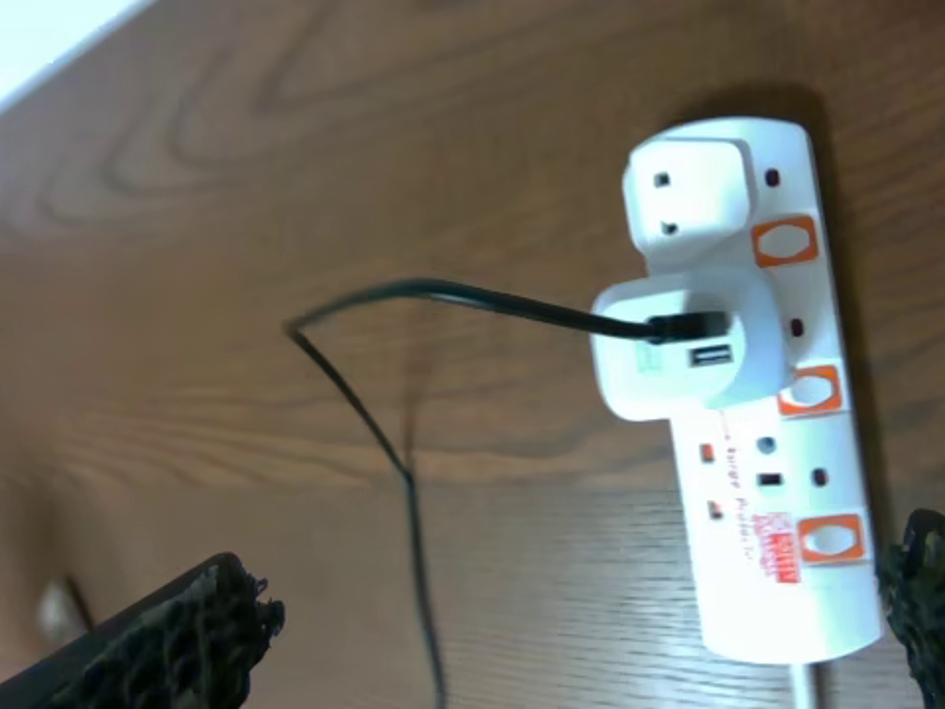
Euclidean distance to the socket at <770, 465> from fingertips - 164 millimetres
